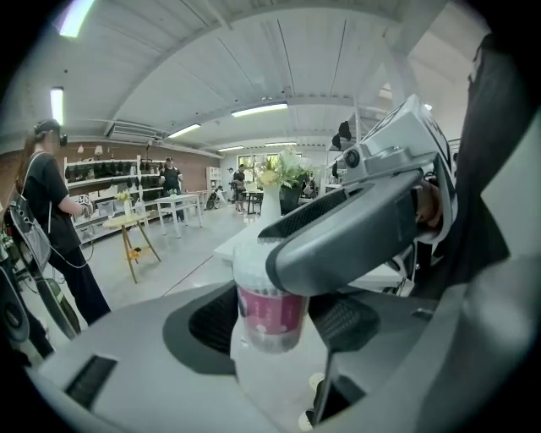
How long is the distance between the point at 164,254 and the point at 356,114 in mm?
3069

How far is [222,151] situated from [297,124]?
3.132 m

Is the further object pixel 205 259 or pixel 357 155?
pixel 205 259

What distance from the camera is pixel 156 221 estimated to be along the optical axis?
10.429 feet

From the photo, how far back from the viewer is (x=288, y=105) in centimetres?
211.6

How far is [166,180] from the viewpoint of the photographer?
2.518m

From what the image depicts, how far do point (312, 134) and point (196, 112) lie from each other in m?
3.486

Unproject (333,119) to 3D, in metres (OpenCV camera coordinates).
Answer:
(1.698, -2.673, 2.777)

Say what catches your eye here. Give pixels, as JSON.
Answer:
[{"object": "cotton swab container", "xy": [270, 315]}]

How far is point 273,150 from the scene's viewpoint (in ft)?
14.600

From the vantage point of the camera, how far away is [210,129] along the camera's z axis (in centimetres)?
341.6

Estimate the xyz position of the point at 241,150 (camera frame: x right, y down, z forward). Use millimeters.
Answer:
(-1151, -2600, 4521)

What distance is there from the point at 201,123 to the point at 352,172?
4.003 meters

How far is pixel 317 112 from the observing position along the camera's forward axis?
2.563 meters

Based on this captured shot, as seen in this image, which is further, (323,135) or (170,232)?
(323,135)

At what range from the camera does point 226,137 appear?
4211mm

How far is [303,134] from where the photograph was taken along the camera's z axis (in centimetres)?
375.9

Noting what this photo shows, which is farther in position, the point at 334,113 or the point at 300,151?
the point at 300,151
